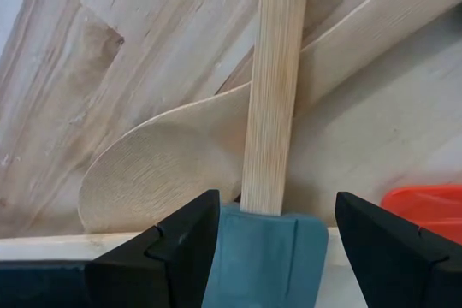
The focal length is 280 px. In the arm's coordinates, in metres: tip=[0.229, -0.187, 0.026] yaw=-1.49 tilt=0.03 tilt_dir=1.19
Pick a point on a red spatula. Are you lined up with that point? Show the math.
Red spatula: at (458, 214)
Spot straight below the gripper: (275, 195)
Offset right in the picture ≈ 0.080 m
Offset up in the picture ≈ -0.010 m
Picture right, in the arm's axes = (cos(yaw), sin(yaw)) = (cos(-1.49), sin(-1.49)) = (0.081, -0.997)
Picture up, in the arm's axes = (-sin(yaw), cos(yaw)) = (0.997, 0.081)
Move = offset right × picture right + offset up × picture up = 0.080 × (0.081, -0.997) + (-0.010) × (0.997, 0.081) = (-0.003, -0.081) m
New position = tip + move = (0.229, -0.187) + (-0.003, -0.081) = (0.226, -0.268) m
Distance to move = √((-0.003)² + (-0.081)²) = 0.081 m
Lined up (within 0.02 m)? 0.081 ≥ 0.02, so no
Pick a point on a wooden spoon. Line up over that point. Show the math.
Wooden spoon: at (163, 163)
Spot straight below the gripper: (275, 195)
Offset right in the picture ≈ -0.055 m
Offset up in the picture ≈ 0.006 m
Picture right, in the arm's axes = (cos(yaw), sin(yaw)) = (cos(-1.49), sin(-1.49)) = (0.081, -0.997)
Picture up, in the arm's axes = (-sin(yaw), cos(yaw)) = (0.997, 0.081)
Move = offset right × picture right + offset up × picture up = -0.055 × (0.081, -0.997) + 0.006 × (0.997, 0.081) = (0.002, 0.055) m
New position = tip + move = (0.229, -0.187) + (0.002, 0.055) = (0.231, -0.132) m
Distance to move = √(0.002² + 0.055²) = 0.055 m
Lined up to begin with (within 0.02 m)? 0.055 ≥ 0.02, so no
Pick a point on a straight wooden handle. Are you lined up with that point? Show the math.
Straight wooden handle: at (272, 103)
Spot straight below the gripper: (275, 195)
Offset right in the picture ≈ -0.002 m
Offset up in the picture ≈ 0.039 m
Picture right, in the arm's axes = (cos(yaw), sin(yaw)) = (cos(-1.49), sin(-1.49)) = (0.081, -0.997)
Picture up, in the arm's axes = (-sin(yaw), cos(yaw)) = (0.997, 0.081)
Move = offset right × picture right + offset up × picture up = -0.002 × (0.081, -0.997) + 0.039 × (0.997, 0.081) = (0.039, 0.005) m
New position = tip + move = (0.229, -0.187) + (0.039, 0.005) = (0.268, -0.182) m
Distance to move = √(0.039² + 0.005²) = 0.039 m
Lined up (within 0.02 m)? 0.039 ≥ 0.02, so no
